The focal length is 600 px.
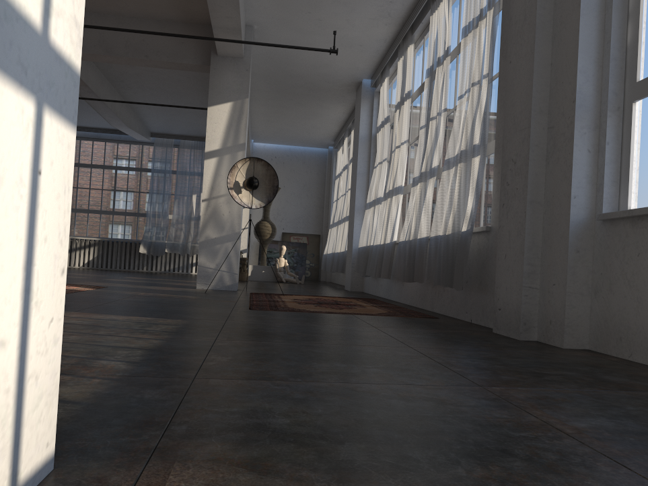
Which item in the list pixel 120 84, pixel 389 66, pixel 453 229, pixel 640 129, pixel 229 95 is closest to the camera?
pixel 640 129

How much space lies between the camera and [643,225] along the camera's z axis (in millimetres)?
3305

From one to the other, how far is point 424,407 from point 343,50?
28.5 ft

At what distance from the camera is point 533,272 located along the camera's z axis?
4132 millimetres

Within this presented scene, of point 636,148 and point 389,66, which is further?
point 389,66

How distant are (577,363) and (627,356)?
0.50 metres

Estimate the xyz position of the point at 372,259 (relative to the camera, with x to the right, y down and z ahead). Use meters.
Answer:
(0.74, 0.25, 9.09)

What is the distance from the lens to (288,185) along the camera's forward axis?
17948 mm

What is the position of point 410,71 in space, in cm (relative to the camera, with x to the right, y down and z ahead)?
(122, -241, 840)

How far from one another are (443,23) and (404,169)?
6.58ft

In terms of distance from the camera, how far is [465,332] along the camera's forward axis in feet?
14.5

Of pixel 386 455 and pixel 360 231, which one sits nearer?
pixel 386 455

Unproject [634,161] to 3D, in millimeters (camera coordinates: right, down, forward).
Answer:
(1982, -517, 3754)

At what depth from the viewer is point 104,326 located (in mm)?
3599

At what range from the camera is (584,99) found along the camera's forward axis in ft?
12.5

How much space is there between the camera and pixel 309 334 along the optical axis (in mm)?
3787

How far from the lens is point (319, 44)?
9567 mm

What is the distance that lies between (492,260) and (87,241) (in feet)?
47.3

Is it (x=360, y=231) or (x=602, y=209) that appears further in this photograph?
(x=360, y=231)

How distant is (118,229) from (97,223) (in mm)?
593

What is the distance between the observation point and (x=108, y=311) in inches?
181

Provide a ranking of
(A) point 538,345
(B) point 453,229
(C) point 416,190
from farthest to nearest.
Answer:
1. (C) point 416,190
2. (B) point 453,229
3. (A) point 538,345

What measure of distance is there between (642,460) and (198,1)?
8.25m
